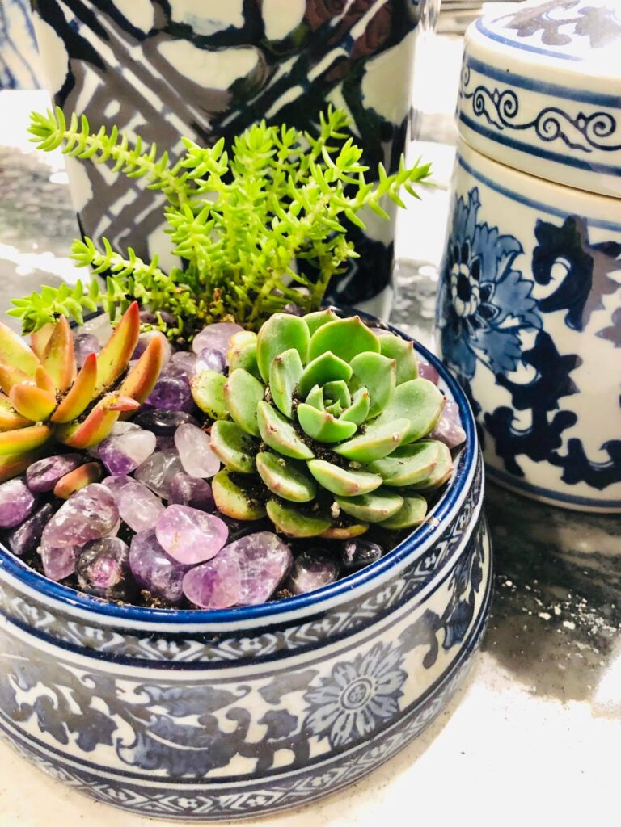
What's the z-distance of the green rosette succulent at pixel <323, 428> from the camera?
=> 11.5 in
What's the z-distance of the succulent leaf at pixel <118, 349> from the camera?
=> 12.9 in
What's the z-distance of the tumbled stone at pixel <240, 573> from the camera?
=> 11.5 in
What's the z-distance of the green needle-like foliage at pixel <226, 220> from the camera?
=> 13.7 in
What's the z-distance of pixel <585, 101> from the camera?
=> 12.5 in
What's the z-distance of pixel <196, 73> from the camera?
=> 15.2 in
